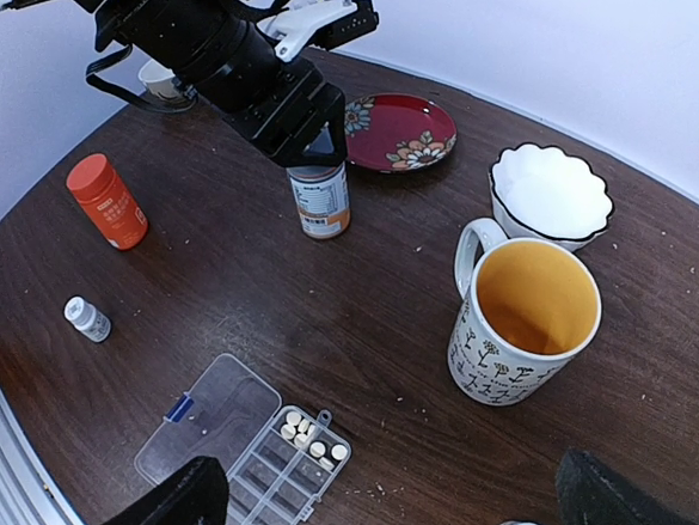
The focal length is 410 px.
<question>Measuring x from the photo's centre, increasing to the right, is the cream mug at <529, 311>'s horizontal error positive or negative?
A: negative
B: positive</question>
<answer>B</answer>
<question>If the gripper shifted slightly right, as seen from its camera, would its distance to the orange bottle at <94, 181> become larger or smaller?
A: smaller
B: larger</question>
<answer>B</answer>
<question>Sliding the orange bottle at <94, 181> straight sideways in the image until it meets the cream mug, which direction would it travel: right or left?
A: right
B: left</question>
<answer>A</answer>
